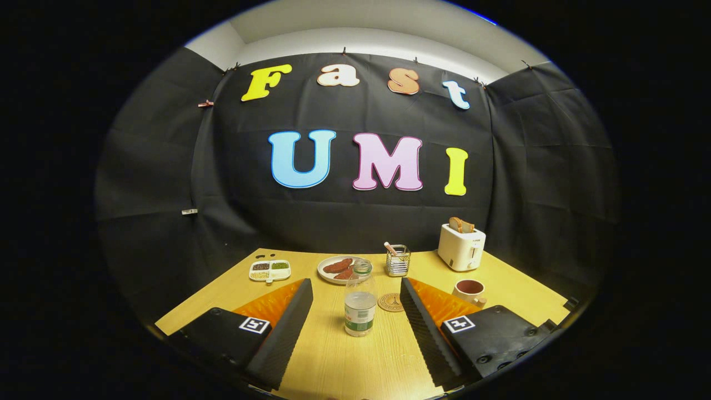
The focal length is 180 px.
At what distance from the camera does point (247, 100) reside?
26.66 inches

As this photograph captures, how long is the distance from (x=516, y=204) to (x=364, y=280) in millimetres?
1186

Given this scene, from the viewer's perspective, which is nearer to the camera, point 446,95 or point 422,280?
point 422,280

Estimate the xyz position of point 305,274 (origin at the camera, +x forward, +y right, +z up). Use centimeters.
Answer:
(55.6, -18.7, -26.0)

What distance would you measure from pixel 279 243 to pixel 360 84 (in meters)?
1.038

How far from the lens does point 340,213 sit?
0.797 meters

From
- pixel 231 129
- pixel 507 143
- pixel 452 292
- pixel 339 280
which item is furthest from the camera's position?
pixel 507 143

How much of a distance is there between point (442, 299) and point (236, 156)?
3.159ft

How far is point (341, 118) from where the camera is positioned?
77.4 cm

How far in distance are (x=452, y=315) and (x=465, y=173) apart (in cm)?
105.9

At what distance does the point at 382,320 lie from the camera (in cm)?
33.9

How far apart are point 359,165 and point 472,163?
71.4cm

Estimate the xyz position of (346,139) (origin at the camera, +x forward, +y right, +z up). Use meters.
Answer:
(0.783, -0.066, 0.361)

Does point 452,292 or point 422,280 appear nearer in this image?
point 452,292

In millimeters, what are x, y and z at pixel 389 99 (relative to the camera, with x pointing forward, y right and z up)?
(812, 154, 669)

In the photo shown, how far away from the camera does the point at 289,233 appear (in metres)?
0.777

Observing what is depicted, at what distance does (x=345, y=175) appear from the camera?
0.789 meters

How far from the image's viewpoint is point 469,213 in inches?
37.37

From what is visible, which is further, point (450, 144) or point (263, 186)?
point (450, 144)

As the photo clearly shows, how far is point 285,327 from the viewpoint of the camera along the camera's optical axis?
0.072 m

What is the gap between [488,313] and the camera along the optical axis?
0.204 feet

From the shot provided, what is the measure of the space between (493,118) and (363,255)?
4.748 ft

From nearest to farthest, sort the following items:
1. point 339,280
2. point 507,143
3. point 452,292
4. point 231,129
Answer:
point 452,292
point 339,280
point 231,129
point 507,143
